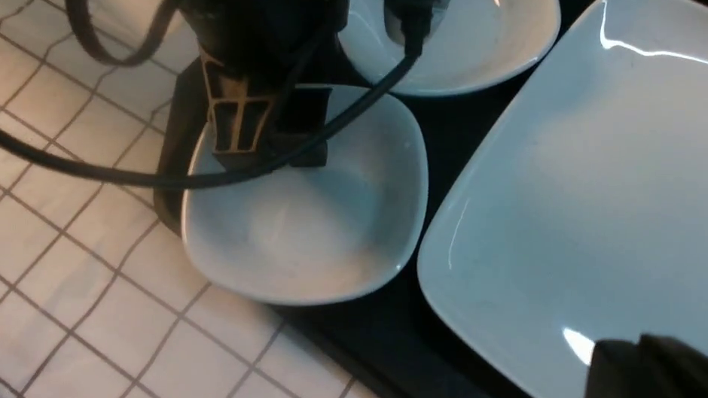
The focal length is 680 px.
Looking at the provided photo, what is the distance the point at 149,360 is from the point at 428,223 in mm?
163

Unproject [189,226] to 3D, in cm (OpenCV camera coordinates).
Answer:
(-8.5, 1.4, 36.0)

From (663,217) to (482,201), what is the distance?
0.093 m

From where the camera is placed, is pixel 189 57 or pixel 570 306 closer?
pixel 570 306

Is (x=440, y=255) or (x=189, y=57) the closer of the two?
(x=440, y=255)

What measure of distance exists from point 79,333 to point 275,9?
21.3 centimetres

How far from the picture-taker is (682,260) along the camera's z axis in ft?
1.107

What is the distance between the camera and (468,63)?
40.5 centimetres

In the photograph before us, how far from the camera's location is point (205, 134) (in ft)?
1.244

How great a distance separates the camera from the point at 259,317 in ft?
1.189

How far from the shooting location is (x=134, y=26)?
17.25 inches

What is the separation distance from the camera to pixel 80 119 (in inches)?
17.01

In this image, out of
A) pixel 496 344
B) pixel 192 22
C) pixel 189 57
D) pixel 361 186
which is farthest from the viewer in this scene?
pixel 189 57

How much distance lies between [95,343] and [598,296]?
26.3 cm

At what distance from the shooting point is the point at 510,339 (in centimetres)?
33.2

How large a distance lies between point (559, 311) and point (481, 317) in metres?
0.039

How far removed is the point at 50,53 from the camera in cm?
45.7

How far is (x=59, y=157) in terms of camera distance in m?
0.406

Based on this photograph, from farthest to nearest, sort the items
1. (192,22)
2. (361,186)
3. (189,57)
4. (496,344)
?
(189,57), (361,186), (496,344), (192,22)

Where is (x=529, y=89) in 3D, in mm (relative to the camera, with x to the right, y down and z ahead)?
(98, -61, 380)

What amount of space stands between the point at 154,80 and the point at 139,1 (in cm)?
4.7

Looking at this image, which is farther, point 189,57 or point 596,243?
point 189,57

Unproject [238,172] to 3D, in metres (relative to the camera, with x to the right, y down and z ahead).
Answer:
(-0.052, -0.012, 0.312)
